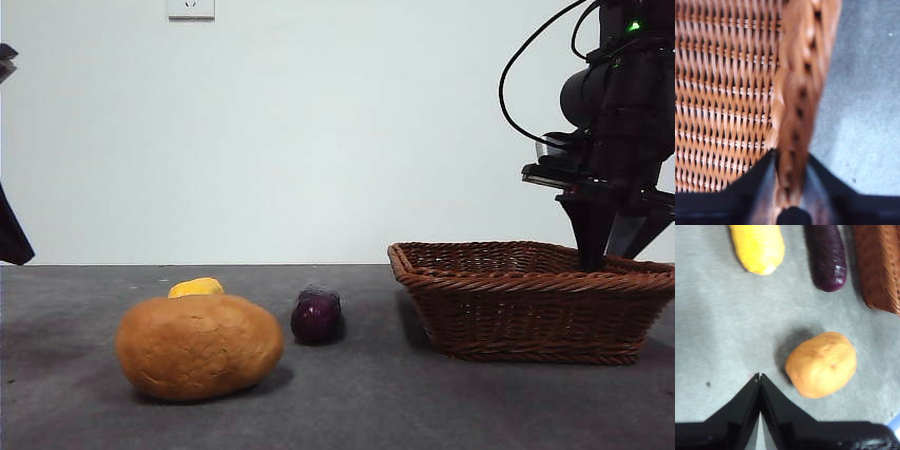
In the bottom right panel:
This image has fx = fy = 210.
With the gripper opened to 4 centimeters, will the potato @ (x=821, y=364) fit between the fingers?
No.
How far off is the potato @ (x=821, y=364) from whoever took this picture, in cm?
About 20.2 centimeters.
